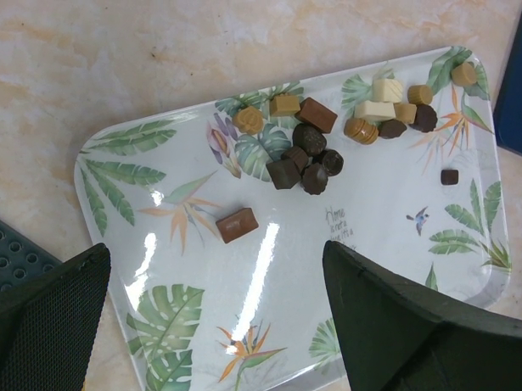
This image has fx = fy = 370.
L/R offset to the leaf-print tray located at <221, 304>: 0.5 cm right
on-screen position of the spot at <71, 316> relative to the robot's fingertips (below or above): below
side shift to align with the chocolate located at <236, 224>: 1.8 cm right
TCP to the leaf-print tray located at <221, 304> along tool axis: 7.3 cm
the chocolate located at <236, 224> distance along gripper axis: 11.9 cm
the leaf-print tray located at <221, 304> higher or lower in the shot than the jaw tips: lower
